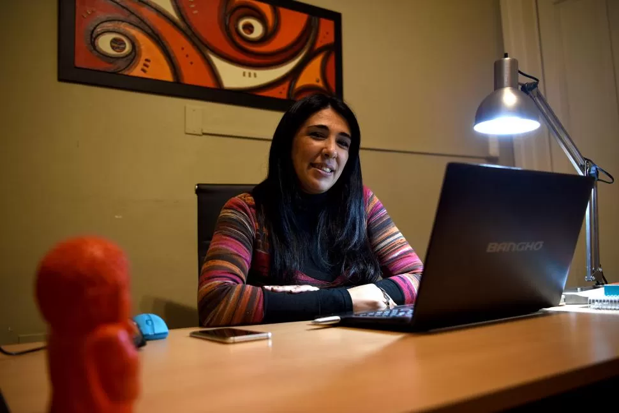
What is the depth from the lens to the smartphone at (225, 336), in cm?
73.1
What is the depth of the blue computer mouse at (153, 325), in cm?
78.3
